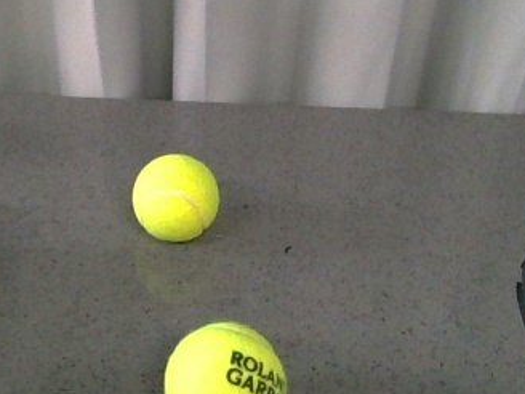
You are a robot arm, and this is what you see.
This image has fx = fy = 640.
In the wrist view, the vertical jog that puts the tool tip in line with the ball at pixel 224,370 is 8.4 inches down.
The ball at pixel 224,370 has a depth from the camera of 13.0 inches.
